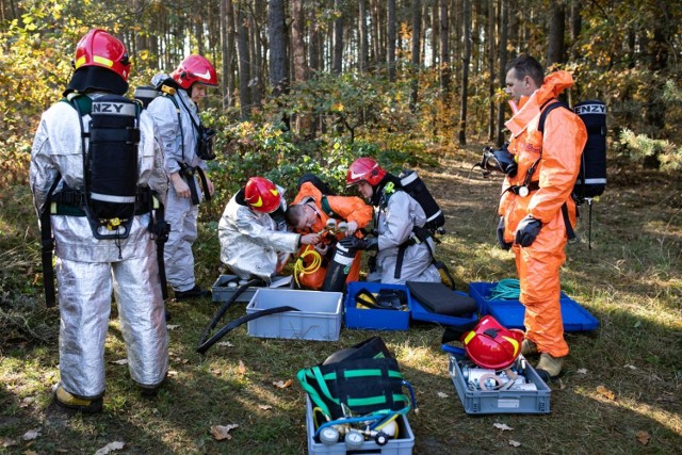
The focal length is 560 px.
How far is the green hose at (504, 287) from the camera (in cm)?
583.6
